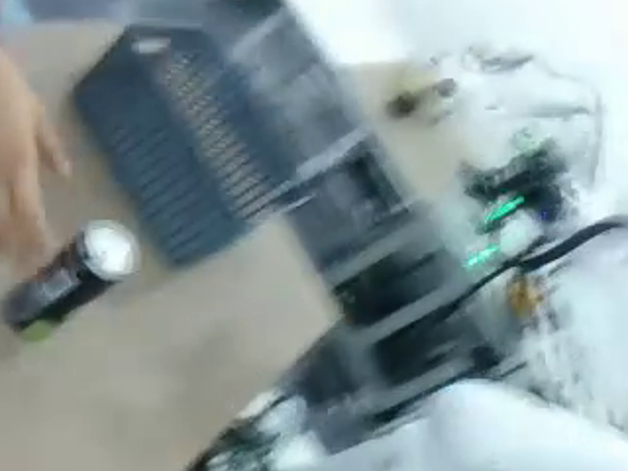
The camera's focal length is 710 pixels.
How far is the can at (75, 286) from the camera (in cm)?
65.6
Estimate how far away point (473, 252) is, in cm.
266.4
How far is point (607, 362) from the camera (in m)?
2.475
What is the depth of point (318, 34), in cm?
243.6
